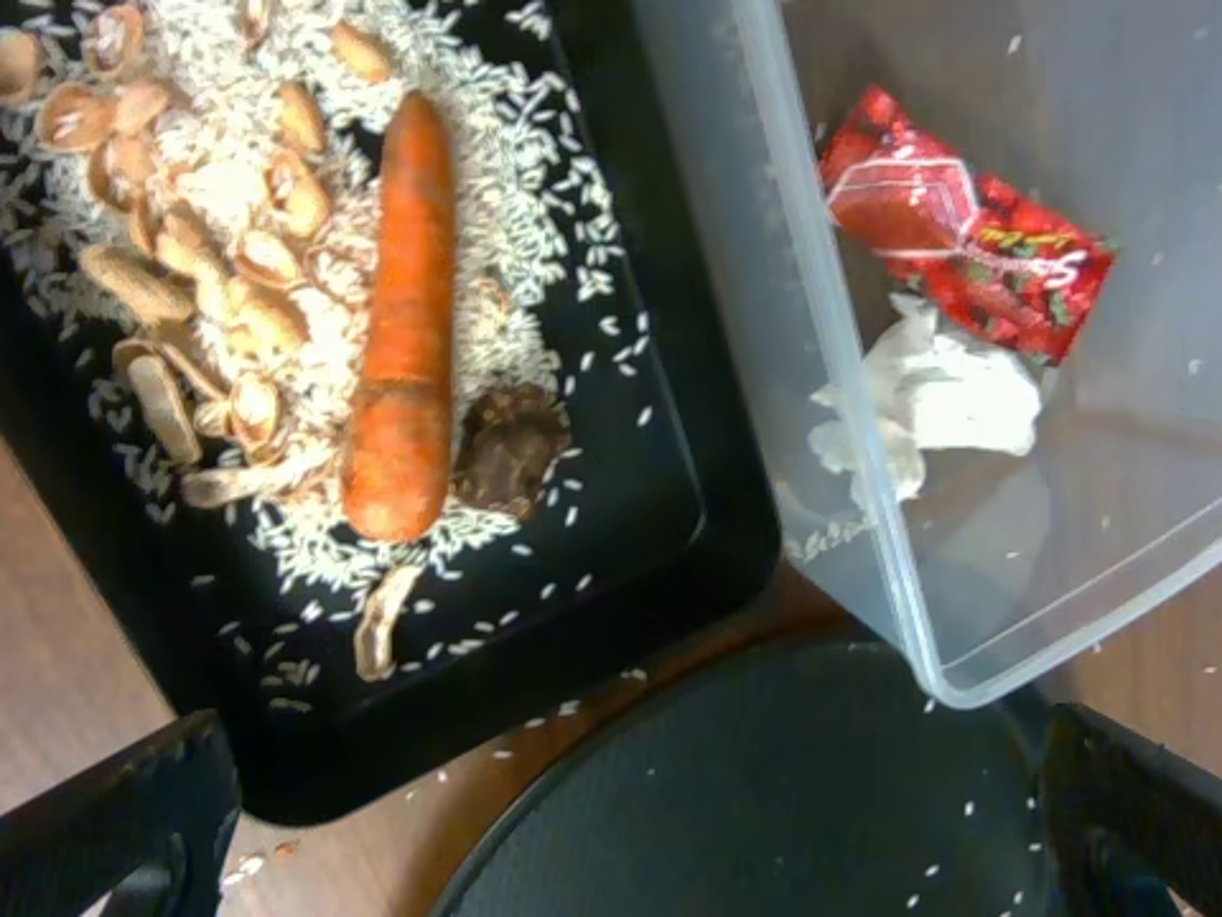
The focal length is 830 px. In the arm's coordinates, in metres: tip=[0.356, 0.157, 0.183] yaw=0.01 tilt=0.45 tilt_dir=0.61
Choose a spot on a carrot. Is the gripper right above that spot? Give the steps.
Carrot: at (400, 322)
Going straight down, the gripper lands at: (435, 471)
Error right in the image ≈ -0.007 m
Error up in the image ≈ 0.042 m
Image right, in the arm's axes = (cos(yaw), sin(yaw)) = (cos(0.01), sin(0.01)) = (1.000, 0.010)
Image up, in the arm's axes = (-sin(yaw), cos(yaw)) = (-0.010, 1.000)
Move = error right · image right + error up · image up = -0.007 · (1.000, 0.010) + 0.042 · (-0.010, 1.000) = (-0.007, 0.042) m
Target = tip + move = (0.356, 0.157) + (-0.007, 0.042) = (0.349, 0.199) m
Distance to move = √((-0.007)² + 0.042²) = 0.043 m
Lined up (within 0.02 m)? 0.043 ≥ 0.02, so no
